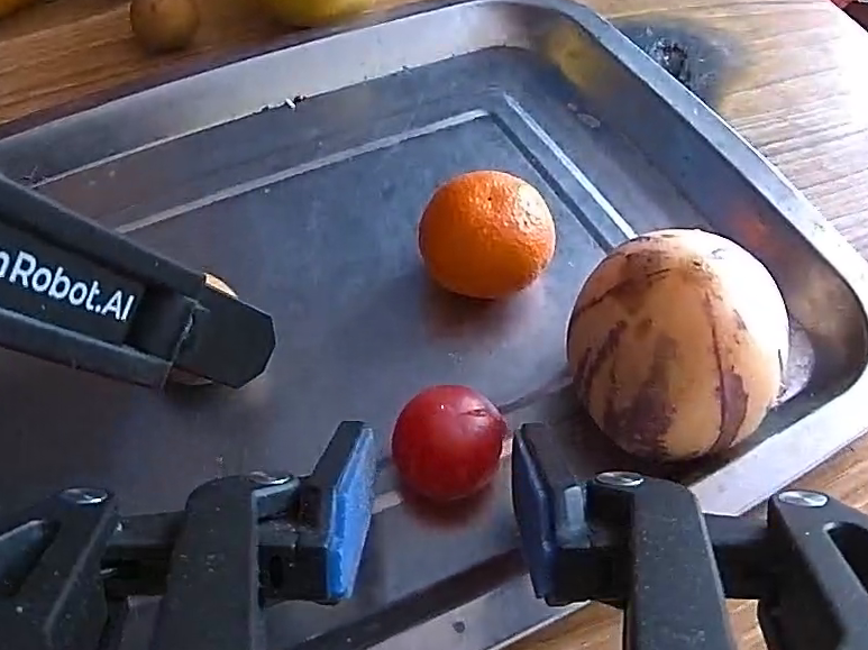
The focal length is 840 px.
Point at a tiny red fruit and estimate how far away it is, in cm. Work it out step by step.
Pixel: (450, 433)
Endpoints: (428, 498), (465, 387)
Apparent size = √((465 − 428)² + (498 − 387)²) = 117 px
True size ≈ 2.5 cm
Distance from the camera = focal length × true size ÷ apparent size = 840 × 2.5 ÷ 117 = 17.9 cm
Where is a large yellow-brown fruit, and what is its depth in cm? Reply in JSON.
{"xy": [675, 332], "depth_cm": 16.2}
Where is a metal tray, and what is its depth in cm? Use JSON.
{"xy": [282, 171], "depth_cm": 25.3}
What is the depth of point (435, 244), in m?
0.21
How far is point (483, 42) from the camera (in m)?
0.30
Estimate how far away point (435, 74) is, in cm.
28.6
